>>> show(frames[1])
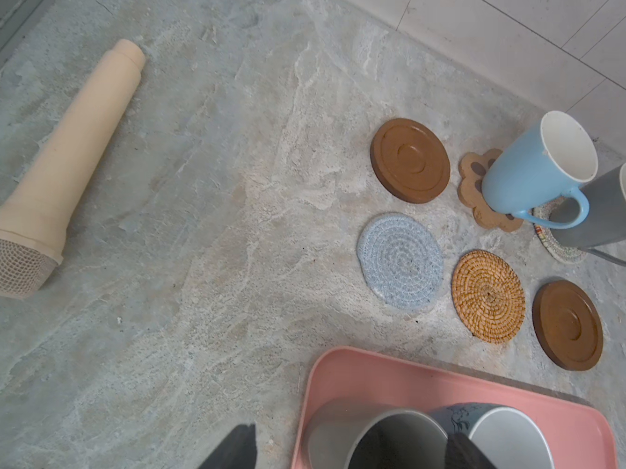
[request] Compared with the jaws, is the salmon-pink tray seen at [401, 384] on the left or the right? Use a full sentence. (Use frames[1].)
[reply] With the gripper as reference, the salmon-pink tray seen at [401, 384] sits to the right.
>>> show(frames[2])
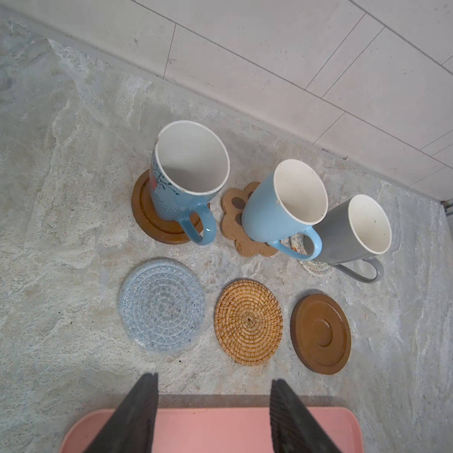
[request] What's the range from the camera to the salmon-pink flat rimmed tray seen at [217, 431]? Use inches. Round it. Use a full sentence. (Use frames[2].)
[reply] In camera coordinates, the salmon-pink flat rimmed tray seen at [217, 431] has a depth of 12 inches.
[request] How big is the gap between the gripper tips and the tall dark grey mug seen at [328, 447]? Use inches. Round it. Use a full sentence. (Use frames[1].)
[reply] From the end effector fingertips to the tall dark grey mug seen at [328, 447] it is 5 inches.
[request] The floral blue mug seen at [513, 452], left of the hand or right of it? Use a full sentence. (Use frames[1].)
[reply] To line up with the floral blue mug seen at [513, 452], the gripper must shift right.
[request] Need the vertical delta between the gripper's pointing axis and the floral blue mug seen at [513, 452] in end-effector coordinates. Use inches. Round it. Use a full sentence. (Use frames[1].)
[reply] The TCP, moving up or down in the tool frame to center on the floral blue mug seen at [513, 452], needs to go 6 inches down.
